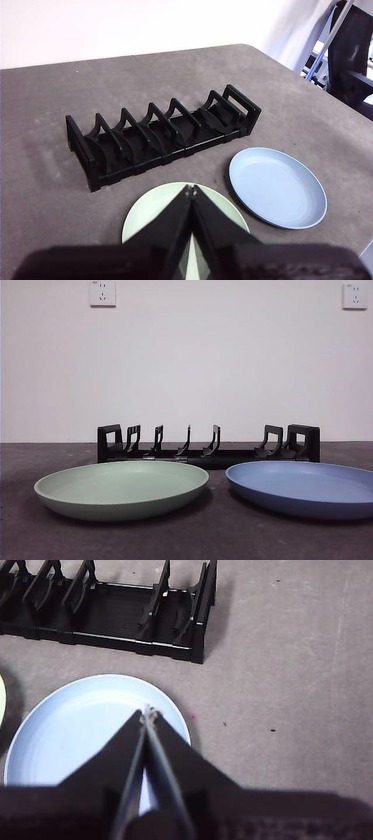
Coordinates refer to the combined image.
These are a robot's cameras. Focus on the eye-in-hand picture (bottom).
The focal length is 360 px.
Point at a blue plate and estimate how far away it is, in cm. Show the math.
Pixel: (80, 728)
Opposite edges: (8, 750), (170, 700)
Size in pixels = √((170 - 8)² + (750 - 700)²) = 170 px
Actual size ≈ 18.7 cm
Distance = focal length · actual size / size in pixels = 360 · 18.7 / 170 = 39.6 cm
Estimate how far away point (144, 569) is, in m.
0.590
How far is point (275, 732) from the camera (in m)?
0.403
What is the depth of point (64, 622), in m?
0.515
